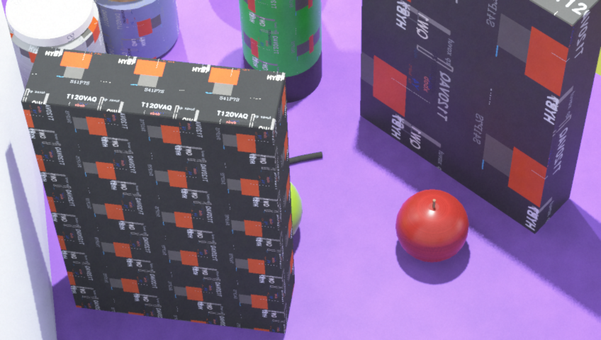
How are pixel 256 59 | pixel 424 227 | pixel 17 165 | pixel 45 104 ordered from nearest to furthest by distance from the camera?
pixel 45 104
pixel 17 165
pixel 424 227
pixel 256 59

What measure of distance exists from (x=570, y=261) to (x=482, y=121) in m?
0.155

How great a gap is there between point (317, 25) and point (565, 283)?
0.327m

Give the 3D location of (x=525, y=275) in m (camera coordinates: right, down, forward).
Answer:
(0.200, 0.094, 1.390)

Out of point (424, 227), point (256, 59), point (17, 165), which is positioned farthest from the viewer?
point (256, 59)

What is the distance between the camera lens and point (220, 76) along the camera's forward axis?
3.778 ft

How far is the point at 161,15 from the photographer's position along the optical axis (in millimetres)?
1501

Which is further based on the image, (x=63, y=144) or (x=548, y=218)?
(x=548, y=218)

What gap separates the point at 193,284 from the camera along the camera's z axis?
131.6cm

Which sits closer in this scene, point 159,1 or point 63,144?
point 63,144

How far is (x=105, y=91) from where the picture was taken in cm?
114.6

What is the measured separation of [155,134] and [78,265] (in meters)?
0.218

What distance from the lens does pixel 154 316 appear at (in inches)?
54.00

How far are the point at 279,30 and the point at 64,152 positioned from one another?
307 mm

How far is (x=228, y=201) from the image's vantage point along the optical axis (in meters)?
1.207

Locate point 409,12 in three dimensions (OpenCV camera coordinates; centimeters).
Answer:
(9.2, -13.4, 132.6)

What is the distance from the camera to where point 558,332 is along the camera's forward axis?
1356 mm

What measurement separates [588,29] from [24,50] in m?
0.524

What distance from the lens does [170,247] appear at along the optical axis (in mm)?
1275

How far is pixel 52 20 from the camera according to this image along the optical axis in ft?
4.675

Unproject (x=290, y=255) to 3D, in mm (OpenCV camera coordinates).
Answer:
(-8, 73, 1333)

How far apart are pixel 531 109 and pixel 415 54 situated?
0.125 m
